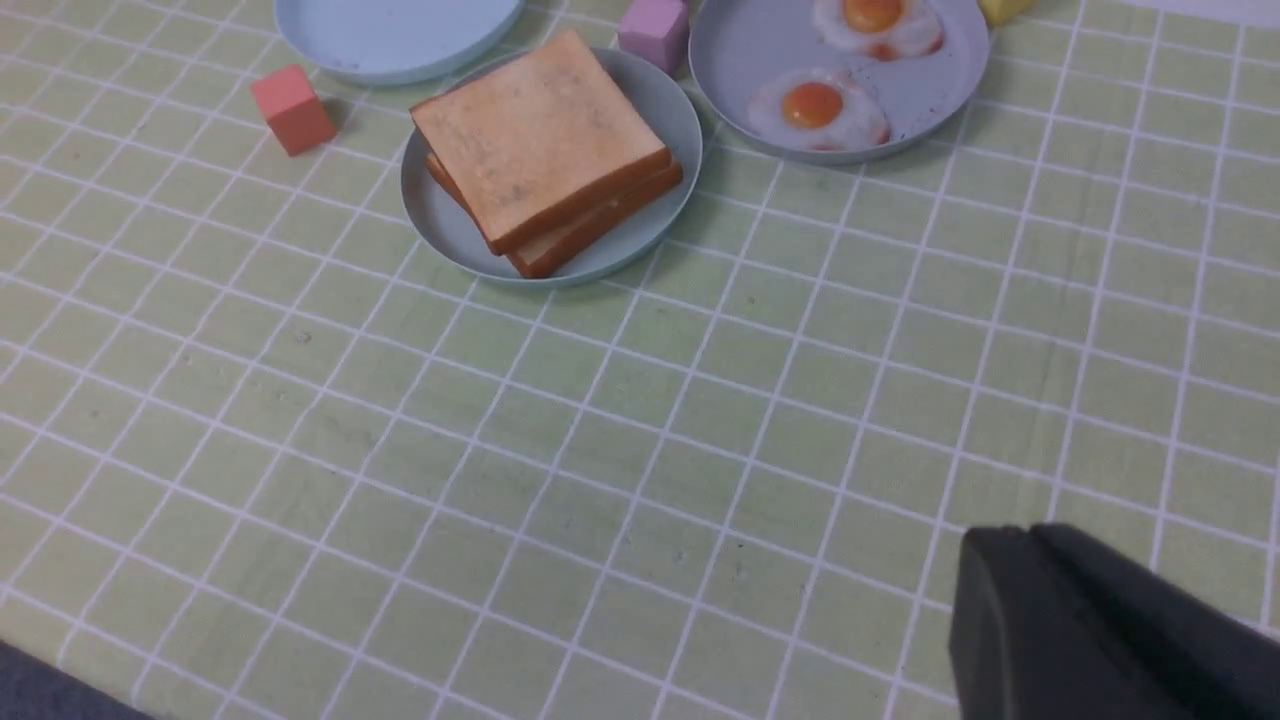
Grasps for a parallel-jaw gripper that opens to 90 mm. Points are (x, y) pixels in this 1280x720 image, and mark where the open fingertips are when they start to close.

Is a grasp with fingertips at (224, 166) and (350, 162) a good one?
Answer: No

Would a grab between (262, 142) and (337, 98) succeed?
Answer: Yes

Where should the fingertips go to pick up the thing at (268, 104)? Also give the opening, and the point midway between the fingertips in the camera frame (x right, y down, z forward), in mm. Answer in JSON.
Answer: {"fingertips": [[262, 139], [340, 102]], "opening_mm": 57, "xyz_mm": [-240, -171, 611]}

